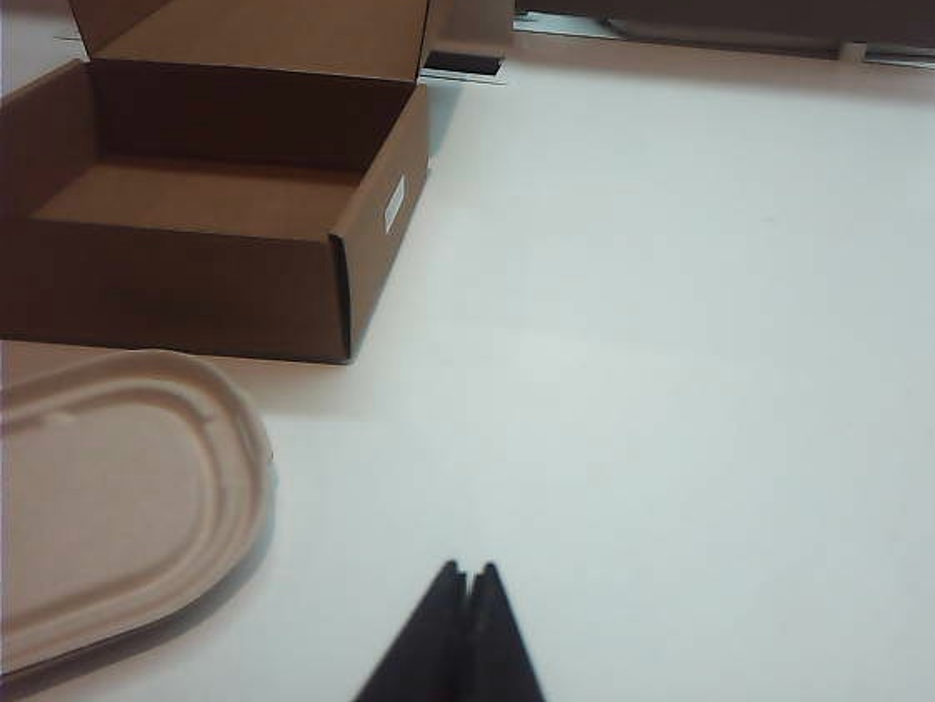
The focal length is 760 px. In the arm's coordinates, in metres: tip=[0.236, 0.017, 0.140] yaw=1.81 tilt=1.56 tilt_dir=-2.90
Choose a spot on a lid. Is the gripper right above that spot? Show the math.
Lid: pixel (109, 494)
Spot straight below the gripper: below the image
Error right in the image ≈ -0.135 m
Error up in the image ≈ 0.121 m
Image right, in the arm's axes = (cos(yaw), sin(yaw)) = (cos(1.81), sin(1.81)) = (-0.237, 0.972)
Image up, in the arm's axes = (-sin(yaw), cos(yaw)) = (-0.972, -0.237)
Move = error right · image right + error up · image up = -0.135 · (-0.237, 0.972) + 0.121 · (-0.972, -0.237) = (-0.086, -0.160) m
Target = tip + move = (0.236, 0.017) + (-0.086, -0.160) = (0.150, -0.143) m
Distance to move = √((-0.086)² + (-0.160)²) = 0.182 m
Lined up (within 0.02 m)? 0.182 ≥ 0.02, so no
